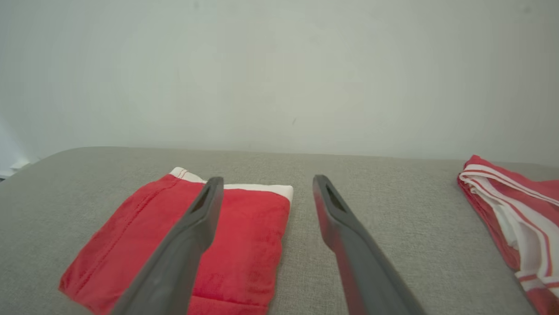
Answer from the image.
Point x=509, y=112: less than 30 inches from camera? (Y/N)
Y
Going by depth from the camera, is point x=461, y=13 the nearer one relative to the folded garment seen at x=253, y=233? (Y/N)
N
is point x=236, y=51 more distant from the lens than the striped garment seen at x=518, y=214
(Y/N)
Y
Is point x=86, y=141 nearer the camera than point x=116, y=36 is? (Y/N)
N
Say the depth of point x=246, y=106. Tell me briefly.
Approximately 21 inches.
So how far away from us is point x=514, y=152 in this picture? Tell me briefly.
18 inches or so.
